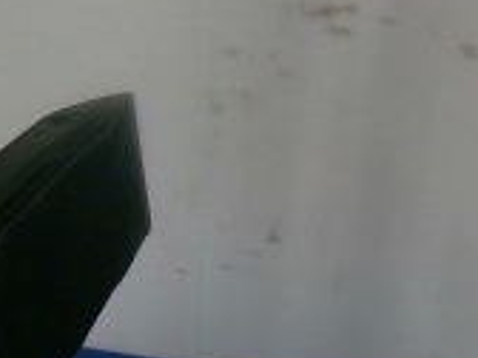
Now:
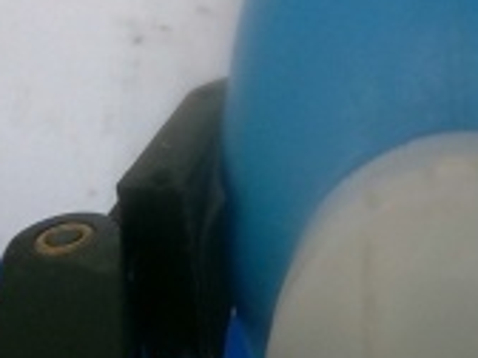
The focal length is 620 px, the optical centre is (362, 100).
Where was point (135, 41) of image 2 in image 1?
[215, 111]
